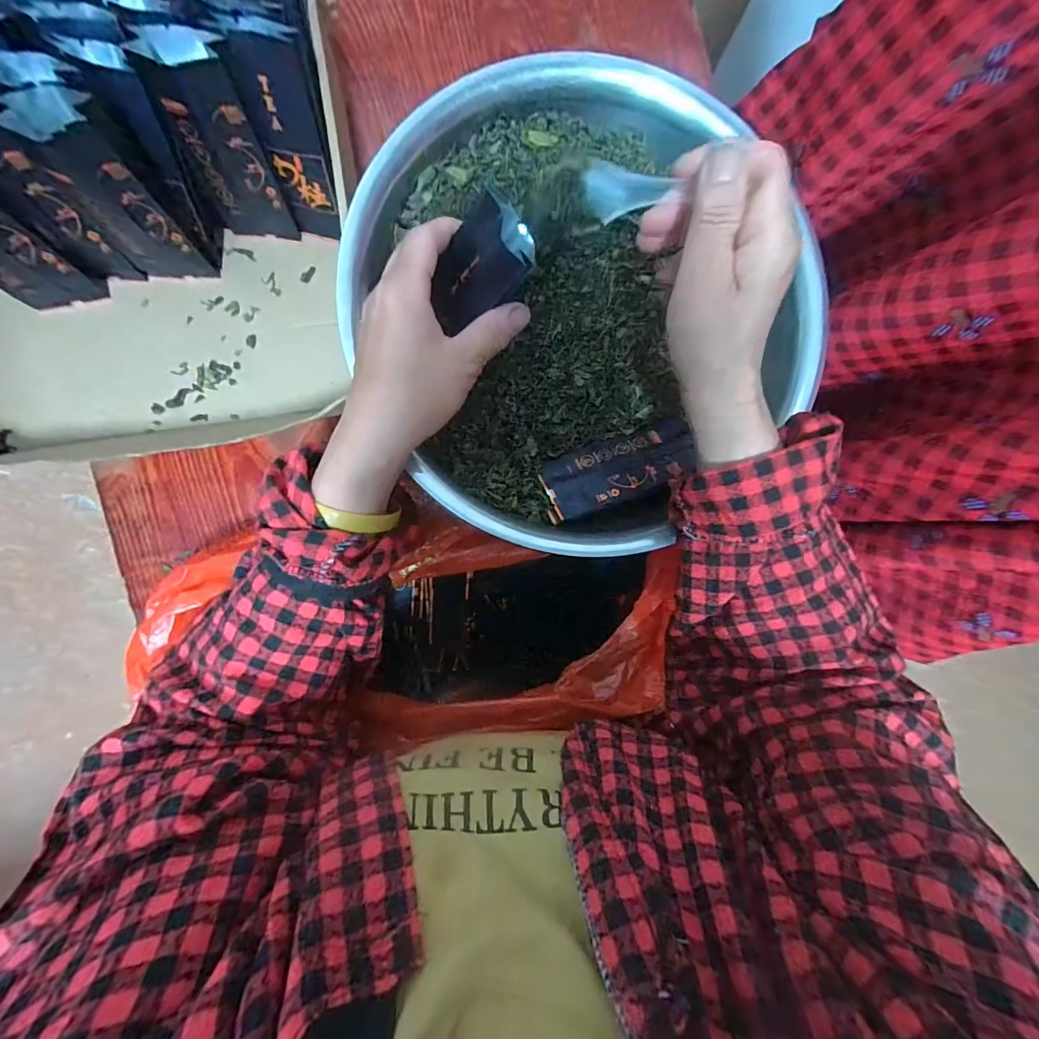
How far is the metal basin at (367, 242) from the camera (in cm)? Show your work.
Edge pixels: (582, 51), (582, 555)
Real size ≈ 39.6 cm
Size in the image = 555 − 51 = 504 px
Focal length ≈ 450 px
Depth = focal length × real size / size in the image = 450 × 39.6 / 504 = 35.4 cm
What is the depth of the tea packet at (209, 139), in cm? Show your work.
Edge pixels: (153, 13), (257, 236)
Real size ≈ 17.3 cm
Size in the image = √((257 − 153)² + (236 − 13)²) = 246 px
Depth = focal length × real size / size in the image = 450 × 17.3 / 246 = 31.6 cm
